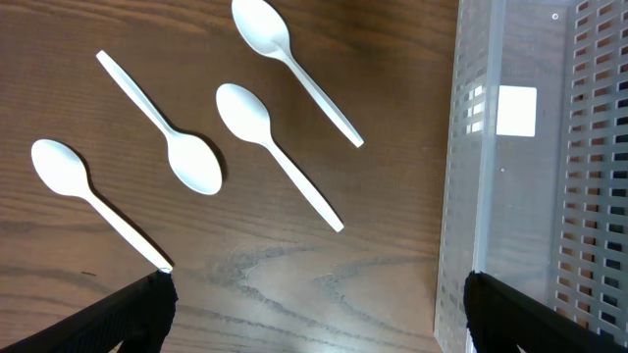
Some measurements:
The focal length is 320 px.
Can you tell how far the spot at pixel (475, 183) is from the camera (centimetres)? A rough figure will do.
21 centimetres.

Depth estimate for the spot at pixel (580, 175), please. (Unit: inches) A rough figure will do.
11 inches.

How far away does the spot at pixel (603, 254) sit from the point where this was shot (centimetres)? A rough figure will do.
24 centimetres.

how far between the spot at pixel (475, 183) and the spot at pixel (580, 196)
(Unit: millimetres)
128 millimetres.

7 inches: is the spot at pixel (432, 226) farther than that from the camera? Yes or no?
Yes.

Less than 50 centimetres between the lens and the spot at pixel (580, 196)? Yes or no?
Yes.

